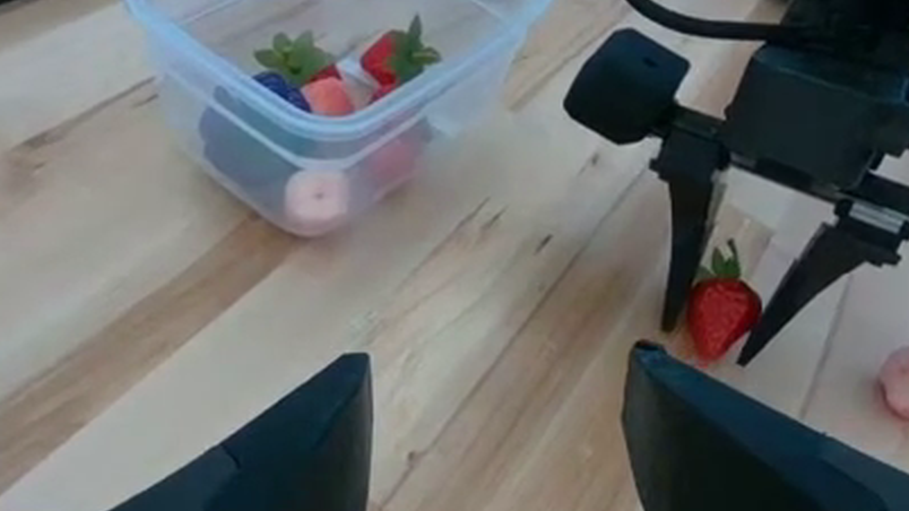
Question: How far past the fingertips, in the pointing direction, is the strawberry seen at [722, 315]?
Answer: Roughly 19 cm

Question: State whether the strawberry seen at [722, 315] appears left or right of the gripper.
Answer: Right

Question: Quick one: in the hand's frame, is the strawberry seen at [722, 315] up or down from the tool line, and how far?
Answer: Down: 8 cm

